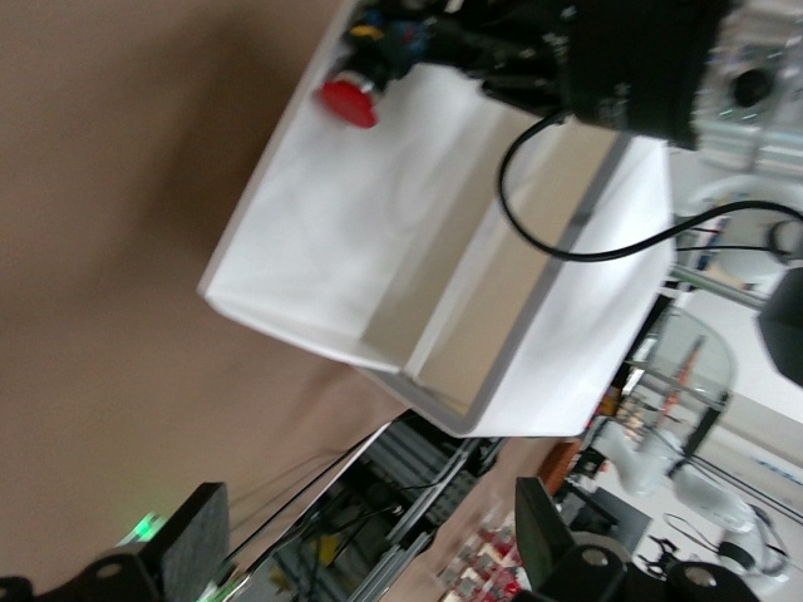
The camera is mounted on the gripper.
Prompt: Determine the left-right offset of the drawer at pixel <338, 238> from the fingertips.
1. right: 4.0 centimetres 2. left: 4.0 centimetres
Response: 2

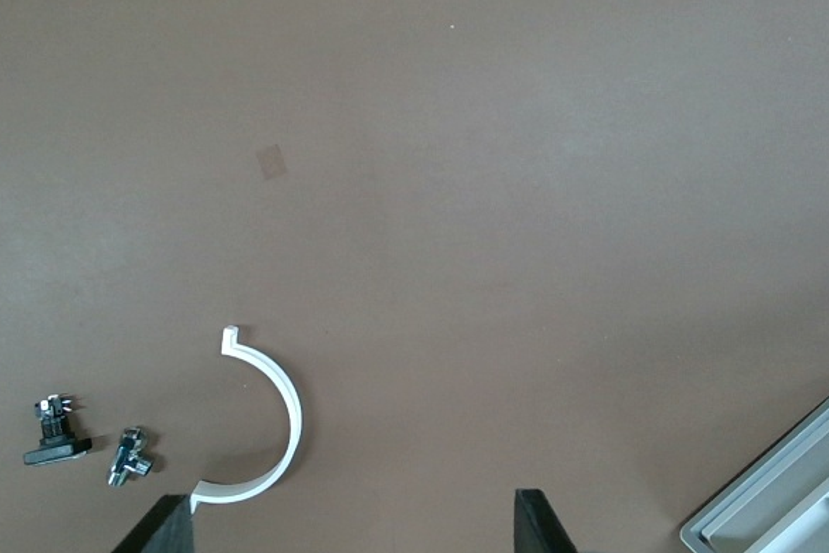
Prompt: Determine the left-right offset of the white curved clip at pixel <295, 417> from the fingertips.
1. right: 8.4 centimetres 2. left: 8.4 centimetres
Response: 2

